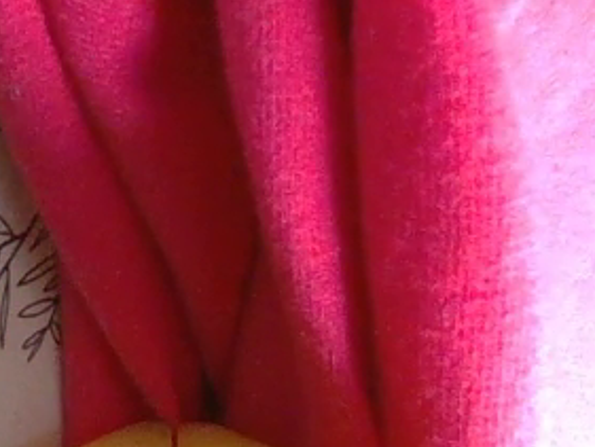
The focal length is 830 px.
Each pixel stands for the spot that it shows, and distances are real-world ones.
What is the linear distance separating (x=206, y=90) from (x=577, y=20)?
31mm

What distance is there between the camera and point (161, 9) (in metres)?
0.067

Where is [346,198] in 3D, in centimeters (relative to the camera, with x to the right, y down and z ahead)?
(0.4, -0.2, 7.0)

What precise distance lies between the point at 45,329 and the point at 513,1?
0.172 feet

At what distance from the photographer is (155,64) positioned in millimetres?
68

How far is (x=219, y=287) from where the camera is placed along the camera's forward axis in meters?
0.079

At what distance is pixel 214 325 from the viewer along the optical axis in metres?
0.081

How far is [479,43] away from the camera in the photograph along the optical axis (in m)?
0.064

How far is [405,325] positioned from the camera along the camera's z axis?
70mm

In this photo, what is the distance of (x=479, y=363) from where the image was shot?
71 millimetres

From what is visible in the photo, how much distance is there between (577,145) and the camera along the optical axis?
7.5 centimetres

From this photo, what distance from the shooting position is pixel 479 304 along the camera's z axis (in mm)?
69

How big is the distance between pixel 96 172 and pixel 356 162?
0.022 metres

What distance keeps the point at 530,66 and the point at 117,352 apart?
0.047 meters

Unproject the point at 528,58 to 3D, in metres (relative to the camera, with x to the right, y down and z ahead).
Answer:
(0.018, -0.013, 0.068)

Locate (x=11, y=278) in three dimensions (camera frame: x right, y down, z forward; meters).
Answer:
(-0.027, 0.005, 0.075)

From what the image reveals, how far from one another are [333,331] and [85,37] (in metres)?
0.032
